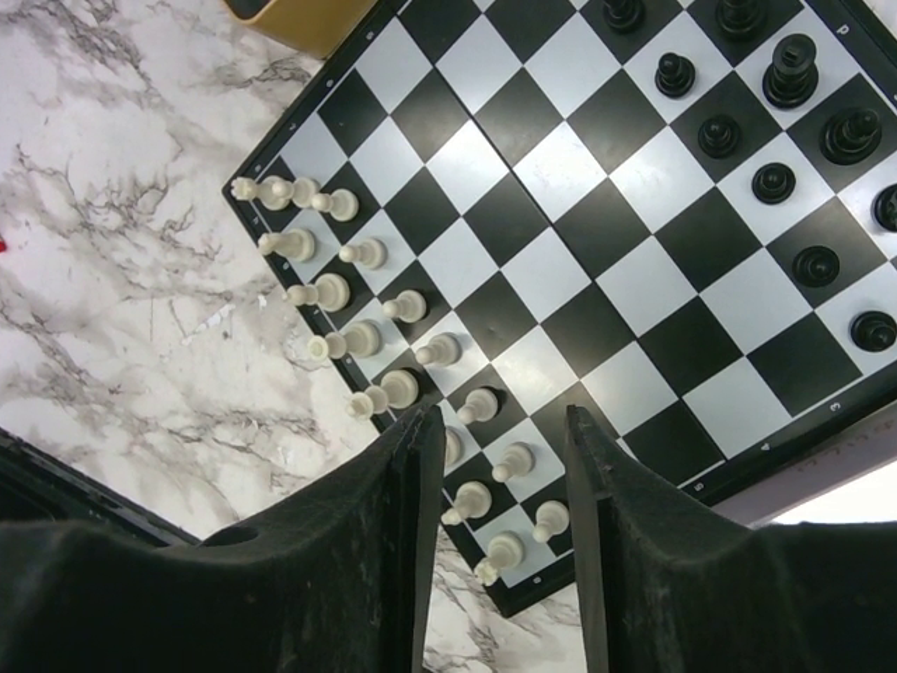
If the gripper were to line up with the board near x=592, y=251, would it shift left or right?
right
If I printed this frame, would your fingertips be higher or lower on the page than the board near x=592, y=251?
lower
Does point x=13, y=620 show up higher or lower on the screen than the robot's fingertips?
lower
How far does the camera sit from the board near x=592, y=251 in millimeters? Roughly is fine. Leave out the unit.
268
